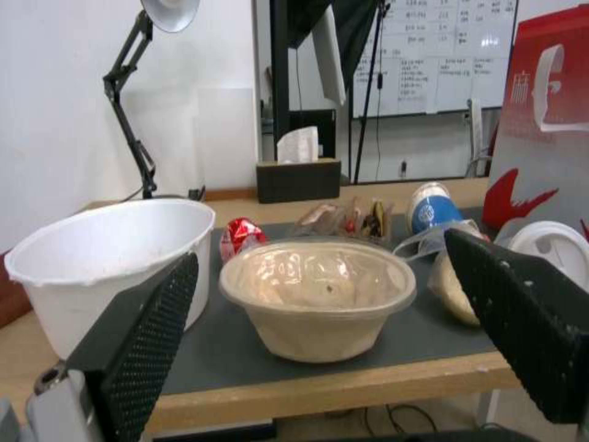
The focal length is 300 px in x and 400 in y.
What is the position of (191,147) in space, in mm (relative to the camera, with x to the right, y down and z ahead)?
(-303, -169, 863)

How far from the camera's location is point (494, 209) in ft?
1.943

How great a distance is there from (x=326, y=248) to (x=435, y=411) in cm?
113.2

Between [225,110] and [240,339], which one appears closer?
[240,339]

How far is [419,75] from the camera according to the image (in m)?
2.669

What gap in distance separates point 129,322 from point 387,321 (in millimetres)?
336

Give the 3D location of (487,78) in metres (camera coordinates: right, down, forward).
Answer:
(1.787, -1.029, 2.762)

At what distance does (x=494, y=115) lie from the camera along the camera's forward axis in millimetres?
2939

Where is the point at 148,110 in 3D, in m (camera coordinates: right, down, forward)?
(-0.411, -0.240, 0.827)

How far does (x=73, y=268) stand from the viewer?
40.4cm

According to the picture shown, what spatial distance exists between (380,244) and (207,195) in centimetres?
52.9

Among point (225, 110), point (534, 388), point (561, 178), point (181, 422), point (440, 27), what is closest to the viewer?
point (534, 388)

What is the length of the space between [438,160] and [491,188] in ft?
9.415

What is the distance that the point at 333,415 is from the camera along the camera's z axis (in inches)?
47.72

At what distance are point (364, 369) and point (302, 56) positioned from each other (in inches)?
103.24

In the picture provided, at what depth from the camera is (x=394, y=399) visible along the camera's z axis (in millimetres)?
295

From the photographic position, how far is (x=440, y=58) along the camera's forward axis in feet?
8.684

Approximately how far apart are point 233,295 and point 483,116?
3.378 meters

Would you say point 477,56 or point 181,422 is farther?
point 477,56

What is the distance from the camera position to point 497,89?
110.62 inches

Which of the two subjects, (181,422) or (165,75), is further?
(165,75)

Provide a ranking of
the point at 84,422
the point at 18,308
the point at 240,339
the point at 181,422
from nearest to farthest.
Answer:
1. the point at 84,422
2. the point at 181,422
3. the point at 240,339
4. the point at 18,308

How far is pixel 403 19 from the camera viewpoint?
2.529 m
